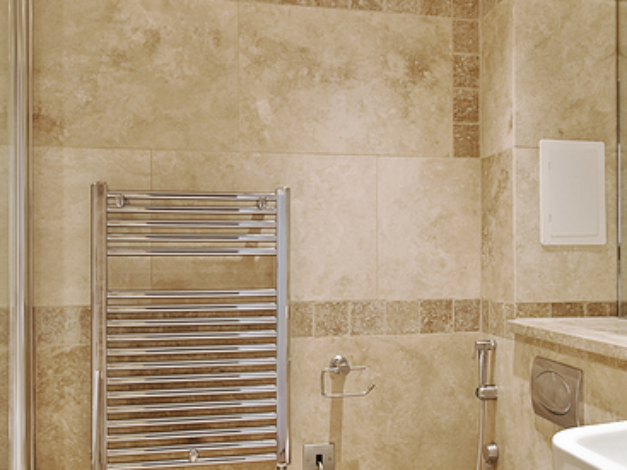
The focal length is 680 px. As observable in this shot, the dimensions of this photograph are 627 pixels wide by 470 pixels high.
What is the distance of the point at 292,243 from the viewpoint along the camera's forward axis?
201cm

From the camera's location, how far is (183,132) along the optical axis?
1.99 meters

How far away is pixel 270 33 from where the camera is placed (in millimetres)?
2035

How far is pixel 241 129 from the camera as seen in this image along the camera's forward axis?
2.01m

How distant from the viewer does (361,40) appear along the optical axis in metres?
2.07

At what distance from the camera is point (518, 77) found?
1.87 metres

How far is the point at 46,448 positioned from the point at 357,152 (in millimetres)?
1198

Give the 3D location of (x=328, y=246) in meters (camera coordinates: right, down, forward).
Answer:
(0.05, 0.04, 2.03)

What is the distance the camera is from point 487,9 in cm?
207

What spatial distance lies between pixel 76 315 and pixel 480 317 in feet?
3.88

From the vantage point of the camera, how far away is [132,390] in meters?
1.88

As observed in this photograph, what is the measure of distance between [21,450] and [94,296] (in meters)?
0.43

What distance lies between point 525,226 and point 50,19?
1.42 m

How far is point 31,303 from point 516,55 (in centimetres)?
148

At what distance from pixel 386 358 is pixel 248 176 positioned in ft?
2.22

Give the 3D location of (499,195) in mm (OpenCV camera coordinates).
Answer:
(548, -112, 1956)

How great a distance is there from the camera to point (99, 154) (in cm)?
195

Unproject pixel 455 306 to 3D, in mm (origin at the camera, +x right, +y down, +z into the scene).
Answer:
(446, 225, 2083)
